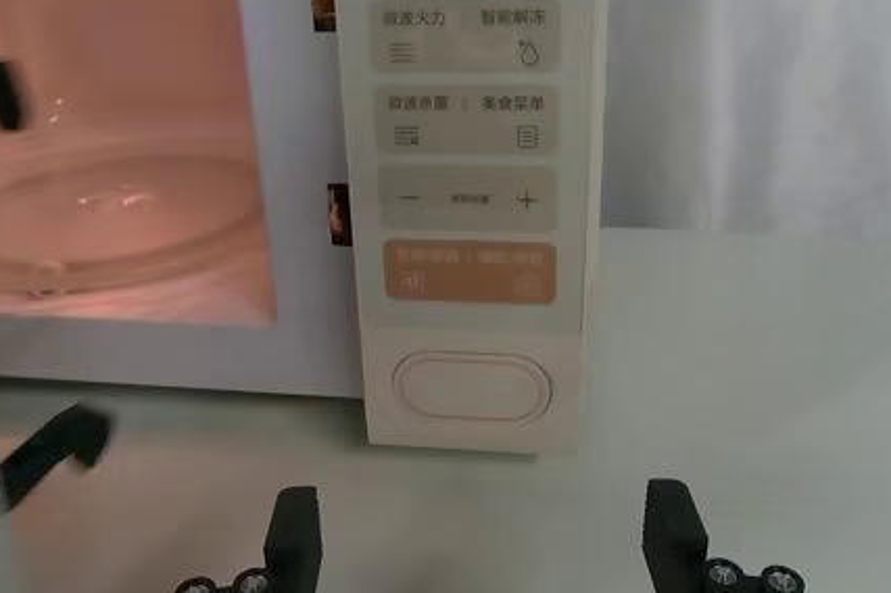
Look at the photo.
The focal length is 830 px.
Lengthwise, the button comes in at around 58 millimeters.
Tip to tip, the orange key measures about 58 millimeters.
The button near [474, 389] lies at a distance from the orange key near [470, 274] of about 46 millimeters.
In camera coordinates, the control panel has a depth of 258 millimeters.
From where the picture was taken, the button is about 298 millimeters away.
